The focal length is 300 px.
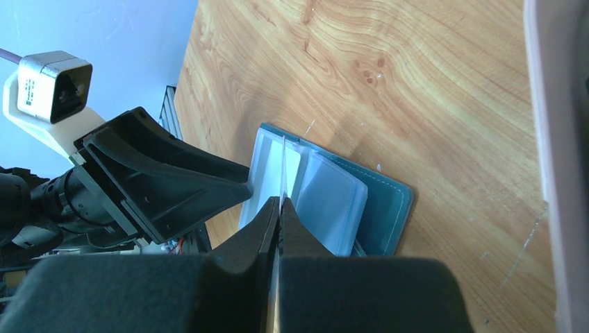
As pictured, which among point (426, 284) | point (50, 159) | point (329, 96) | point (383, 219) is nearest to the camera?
point (426, 284)

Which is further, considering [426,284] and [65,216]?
[65,216]

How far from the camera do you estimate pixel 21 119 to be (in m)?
0.205

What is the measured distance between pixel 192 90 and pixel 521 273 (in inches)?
18.12

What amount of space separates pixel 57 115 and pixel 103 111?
1.476ft

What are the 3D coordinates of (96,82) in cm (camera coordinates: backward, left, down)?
(-56.1, 36.9, -15.5)

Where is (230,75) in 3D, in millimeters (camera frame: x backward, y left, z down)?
(-344, 70, -103)

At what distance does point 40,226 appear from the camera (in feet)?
0.807

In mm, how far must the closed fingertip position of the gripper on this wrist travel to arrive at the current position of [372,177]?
52

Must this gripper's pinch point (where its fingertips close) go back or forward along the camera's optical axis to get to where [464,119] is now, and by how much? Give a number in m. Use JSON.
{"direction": "back", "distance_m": 0.022}

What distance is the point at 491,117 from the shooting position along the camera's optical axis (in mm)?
119

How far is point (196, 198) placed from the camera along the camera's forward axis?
24.0cm

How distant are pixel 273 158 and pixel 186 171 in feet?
0.227

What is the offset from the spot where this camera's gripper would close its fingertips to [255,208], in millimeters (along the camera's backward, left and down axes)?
(-97, 24, 16)

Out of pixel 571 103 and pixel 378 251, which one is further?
pixel 378 251

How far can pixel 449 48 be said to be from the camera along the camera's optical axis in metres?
0.135

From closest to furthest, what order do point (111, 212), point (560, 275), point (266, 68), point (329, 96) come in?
point (560, 275) → point (329, 96) → point (111, 212) → point (266, 68)

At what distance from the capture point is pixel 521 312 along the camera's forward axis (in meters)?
0.107

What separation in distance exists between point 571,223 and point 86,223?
1.006ft

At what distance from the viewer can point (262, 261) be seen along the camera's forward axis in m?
0.075

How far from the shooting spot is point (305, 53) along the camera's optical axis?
0.226 meters

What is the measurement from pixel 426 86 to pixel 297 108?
10.6cm

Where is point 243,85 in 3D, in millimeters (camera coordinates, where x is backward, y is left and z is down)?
(-315, 51, -84)

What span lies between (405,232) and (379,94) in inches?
2.98

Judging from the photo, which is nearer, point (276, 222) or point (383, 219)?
point (276, 222)

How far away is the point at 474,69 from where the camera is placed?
12.5 centimetres

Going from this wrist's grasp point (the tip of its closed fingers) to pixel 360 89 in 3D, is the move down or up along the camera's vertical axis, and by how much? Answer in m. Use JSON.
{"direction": "up", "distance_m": 0.065}
